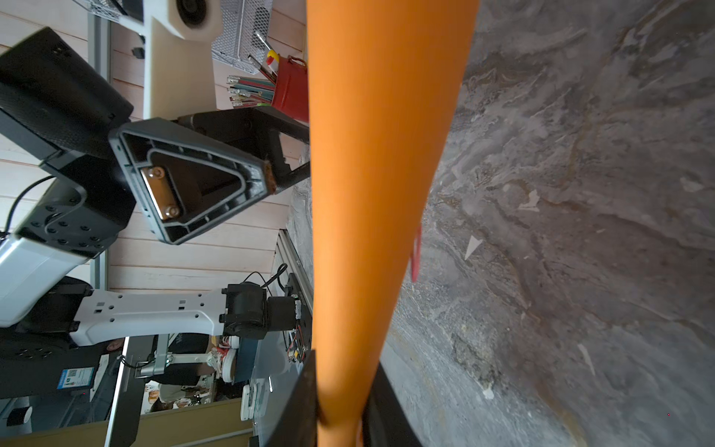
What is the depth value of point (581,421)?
About 13.0 cm.
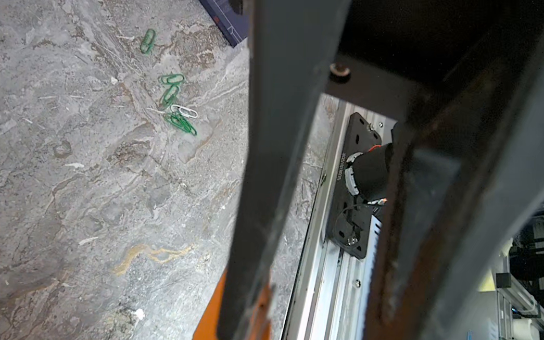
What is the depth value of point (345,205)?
About 43.6 cm.
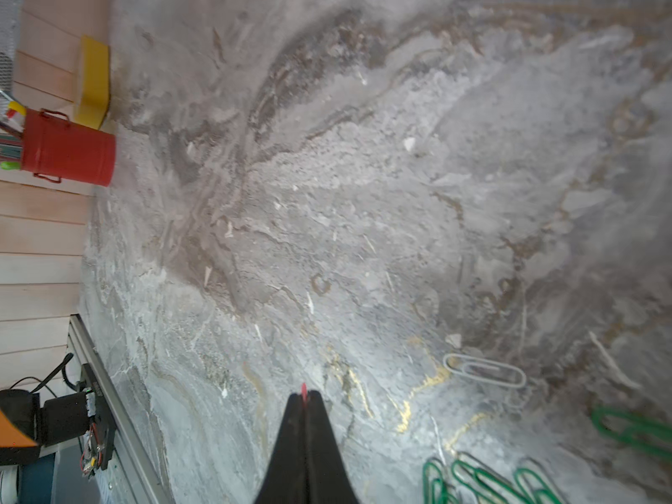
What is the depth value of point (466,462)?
About 12.2 cm.
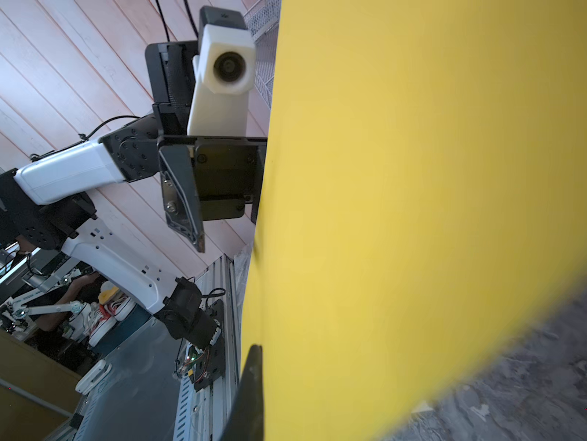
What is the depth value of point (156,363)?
About 59.9 cm.
